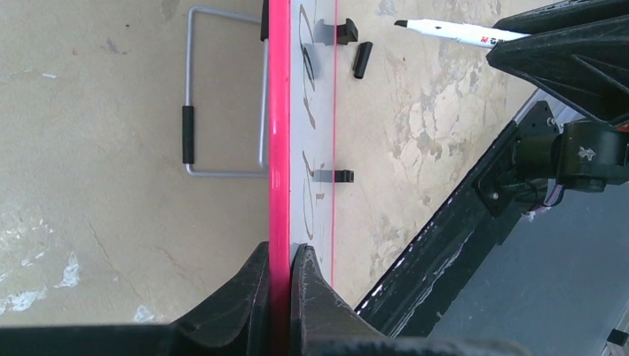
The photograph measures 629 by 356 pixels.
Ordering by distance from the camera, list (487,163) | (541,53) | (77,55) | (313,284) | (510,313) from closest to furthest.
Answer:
(313,284) → (541,53) → (77,55) → (487,163) → (510,313)

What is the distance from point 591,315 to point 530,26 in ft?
2.46

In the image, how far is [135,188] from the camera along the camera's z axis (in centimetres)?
32.6

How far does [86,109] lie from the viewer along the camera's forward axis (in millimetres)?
307

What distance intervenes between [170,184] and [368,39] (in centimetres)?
27.3

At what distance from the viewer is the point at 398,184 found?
0.48m

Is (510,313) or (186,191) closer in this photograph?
(186,191)

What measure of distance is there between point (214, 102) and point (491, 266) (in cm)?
45.8

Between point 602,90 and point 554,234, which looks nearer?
point 602,90

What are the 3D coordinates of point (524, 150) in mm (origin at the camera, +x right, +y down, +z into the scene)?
(296, -39, 543)

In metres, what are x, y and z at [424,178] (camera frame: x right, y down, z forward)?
(0.142, 0.001, 0.497)

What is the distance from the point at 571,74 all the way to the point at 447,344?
22.6cm

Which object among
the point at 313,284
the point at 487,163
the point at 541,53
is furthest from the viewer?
the point at 487,163

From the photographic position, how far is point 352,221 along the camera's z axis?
1.455 ft

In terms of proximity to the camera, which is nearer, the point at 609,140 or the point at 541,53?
the point at 541,53

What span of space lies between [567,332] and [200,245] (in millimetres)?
686

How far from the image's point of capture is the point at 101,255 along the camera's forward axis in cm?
31.5

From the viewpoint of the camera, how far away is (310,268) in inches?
4.42

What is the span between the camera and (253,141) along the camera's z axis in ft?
1.24

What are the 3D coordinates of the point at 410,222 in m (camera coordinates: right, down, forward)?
(0.122, 0.057, 0.488)

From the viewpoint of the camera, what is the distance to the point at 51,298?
29.8cm

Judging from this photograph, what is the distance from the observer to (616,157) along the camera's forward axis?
1.452ft

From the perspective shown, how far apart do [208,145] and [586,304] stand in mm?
754
